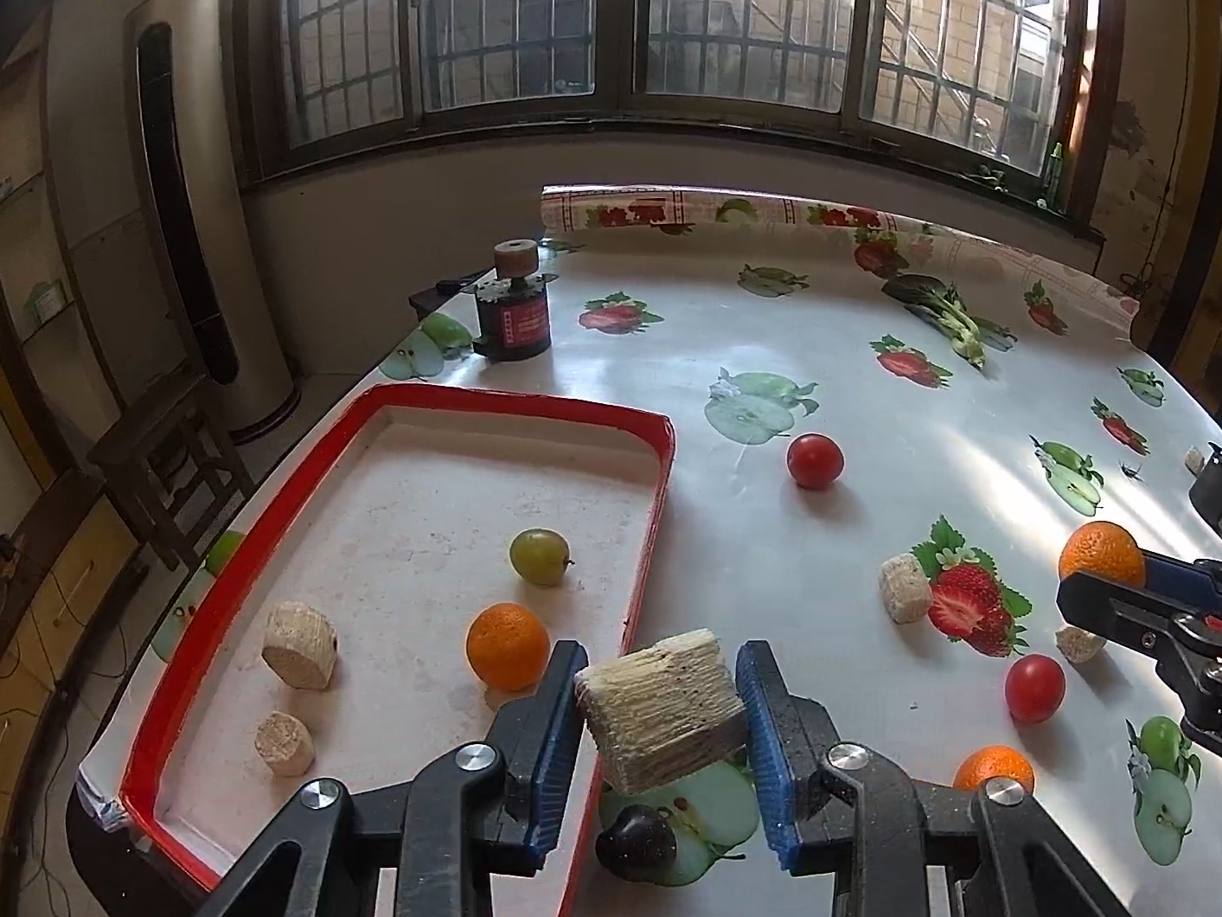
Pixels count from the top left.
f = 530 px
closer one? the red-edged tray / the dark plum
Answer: dark plum
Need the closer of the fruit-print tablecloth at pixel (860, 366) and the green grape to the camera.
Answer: green grape
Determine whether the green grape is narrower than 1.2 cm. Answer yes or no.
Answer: no
